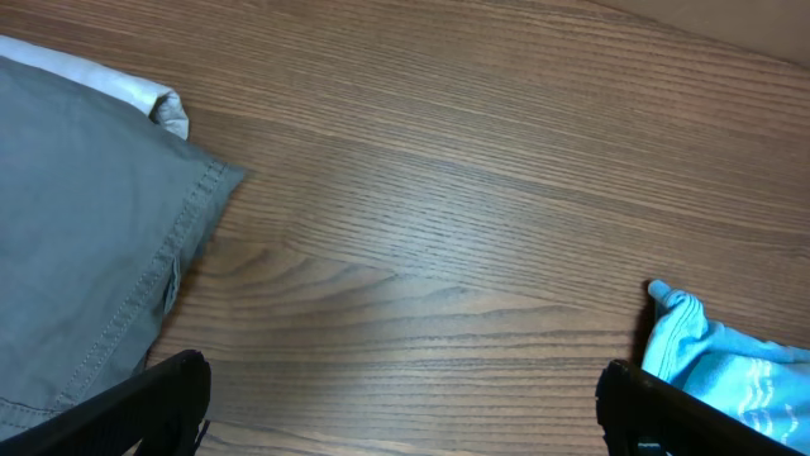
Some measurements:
1. Along the approach vector, what's the offset from the TCP to the grey garment at (x=114, y=190)? Round it.
13 cm.
2. From the fingertips, how far forward (along the gripper axis) is the cloth at (x=743, y=373)? Round it.
16 cm.
3. The gripper must shift which way to line up with the grey garment at (x=114, y=190), left or right?
Left.
4. Side offset from my fingertips to the cloth at (x=743, y=373)? Round it.
26 cm right.
